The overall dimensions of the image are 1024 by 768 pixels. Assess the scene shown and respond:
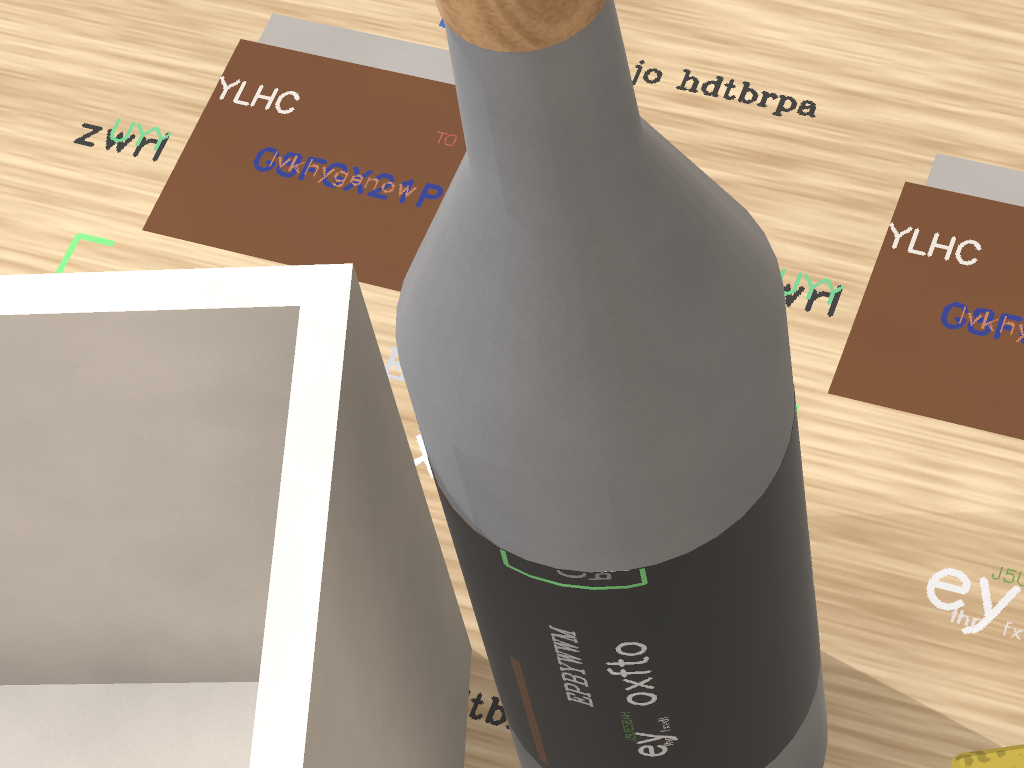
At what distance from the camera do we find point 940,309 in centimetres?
79.1

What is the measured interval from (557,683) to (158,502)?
0.349 feet

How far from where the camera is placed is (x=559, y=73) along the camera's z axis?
19.56 inches

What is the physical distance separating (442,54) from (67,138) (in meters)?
0.111

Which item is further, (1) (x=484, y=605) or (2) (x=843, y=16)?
(2) (x=843, y=16)

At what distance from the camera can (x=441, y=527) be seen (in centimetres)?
77.5

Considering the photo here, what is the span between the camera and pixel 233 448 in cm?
65.8

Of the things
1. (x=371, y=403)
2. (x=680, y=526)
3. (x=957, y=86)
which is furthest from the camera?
(x=957, y=86)

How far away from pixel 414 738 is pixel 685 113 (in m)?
0.240

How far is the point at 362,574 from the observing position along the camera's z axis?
2.015ft

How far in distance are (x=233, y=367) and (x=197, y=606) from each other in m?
0.109

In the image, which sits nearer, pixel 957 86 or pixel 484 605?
pixel 484 605

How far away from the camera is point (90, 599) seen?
2.367 ft

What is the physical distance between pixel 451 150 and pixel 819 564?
6.70 inches

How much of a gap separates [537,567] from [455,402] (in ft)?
0.157

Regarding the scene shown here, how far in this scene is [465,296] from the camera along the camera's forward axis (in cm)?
54.8

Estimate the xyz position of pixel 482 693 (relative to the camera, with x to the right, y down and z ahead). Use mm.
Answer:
(-7, 77, 747)

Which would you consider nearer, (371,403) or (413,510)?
(371,403)

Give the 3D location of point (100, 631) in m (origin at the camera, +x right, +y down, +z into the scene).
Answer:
(-0.101, 0.061, 0.735)

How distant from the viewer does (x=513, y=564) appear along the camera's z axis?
0.598m

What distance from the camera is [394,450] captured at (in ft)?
2.147

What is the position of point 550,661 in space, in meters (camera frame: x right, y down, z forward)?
(0.008, 0.058, 0.629)

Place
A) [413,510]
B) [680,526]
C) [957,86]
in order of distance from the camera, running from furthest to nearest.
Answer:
[957,86], [413,510], [680,526]
